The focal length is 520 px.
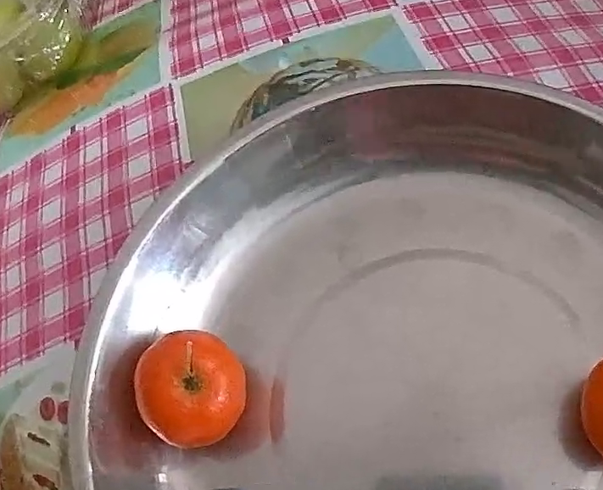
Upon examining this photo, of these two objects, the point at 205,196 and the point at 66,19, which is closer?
the point at 205,196

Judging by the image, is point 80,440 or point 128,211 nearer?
point 80,440

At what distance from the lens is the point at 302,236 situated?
0.648 ft

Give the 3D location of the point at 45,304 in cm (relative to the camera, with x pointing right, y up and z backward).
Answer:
(-12.0, -2.1, -22.1)

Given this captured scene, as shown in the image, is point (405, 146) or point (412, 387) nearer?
point (412, 387)

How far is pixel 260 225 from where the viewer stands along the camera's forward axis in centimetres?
19.8

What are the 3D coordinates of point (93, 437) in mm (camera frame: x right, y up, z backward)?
(-69, -57, -149)

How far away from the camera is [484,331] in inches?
6.54

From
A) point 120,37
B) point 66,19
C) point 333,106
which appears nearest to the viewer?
point 333,106

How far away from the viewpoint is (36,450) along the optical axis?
0.612 ft

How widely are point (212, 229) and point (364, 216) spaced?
2.23 inches

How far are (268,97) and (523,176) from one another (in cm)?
12.3

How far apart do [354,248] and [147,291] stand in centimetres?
7.6

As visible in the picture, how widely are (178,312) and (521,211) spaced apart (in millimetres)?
131

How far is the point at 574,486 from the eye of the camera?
0.437 ft

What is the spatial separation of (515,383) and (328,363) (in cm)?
6.3

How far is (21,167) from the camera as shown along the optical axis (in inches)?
10.69

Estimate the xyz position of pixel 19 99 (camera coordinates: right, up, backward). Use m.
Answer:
(-0.191, 0.106, -0.307)

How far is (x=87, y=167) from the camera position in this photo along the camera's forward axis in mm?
253

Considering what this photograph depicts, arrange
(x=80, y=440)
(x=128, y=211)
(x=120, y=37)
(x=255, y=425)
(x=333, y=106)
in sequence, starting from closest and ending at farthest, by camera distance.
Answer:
(x=80, y=440) < (x=255, y=425) < (x=333, y=106) < (x=128, y=211) < (x=120, y=37)

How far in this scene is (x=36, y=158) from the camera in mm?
271

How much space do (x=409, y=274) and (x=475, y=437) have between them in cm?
6.2

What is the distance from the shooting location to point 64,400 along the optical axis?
0.19m
